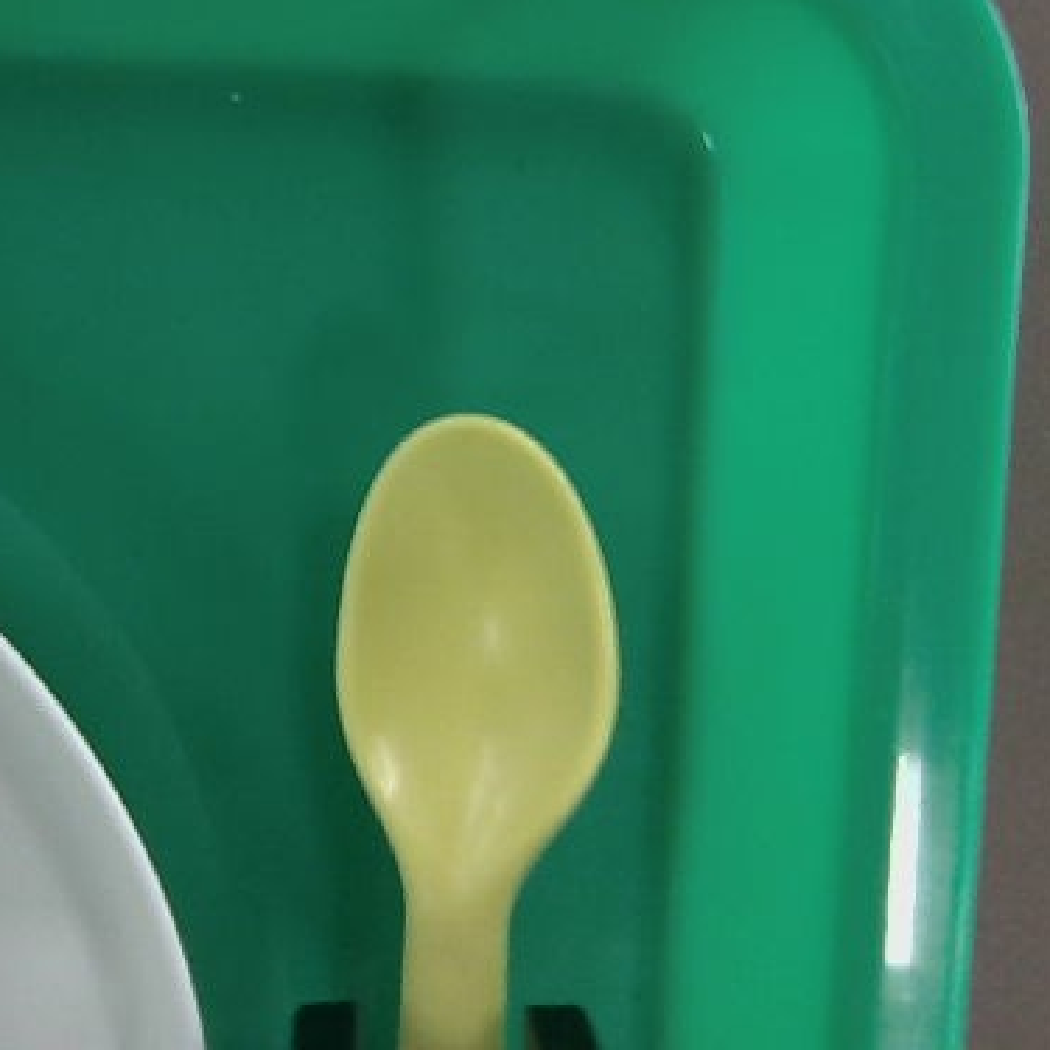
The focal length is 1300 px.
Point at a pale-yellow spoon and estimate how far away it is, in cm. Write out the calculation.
Pixel: (477, 628)
Edge pixels: (345, 732), (611, 732)
Size in pixels = 611 − 345 = 266 px
Real size ≈ 3.1 cm
Depth = focal length × real size ÷ size in pixels = 1300 × 3.1 ÷ 266 = 15.2 cm
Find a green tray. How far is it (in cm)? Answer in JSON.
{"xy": [60, 152], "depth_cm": 16.3}
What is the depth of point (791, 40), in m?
0.148
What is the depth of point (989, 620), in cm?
14.4
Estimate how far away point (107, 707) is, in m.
0.168
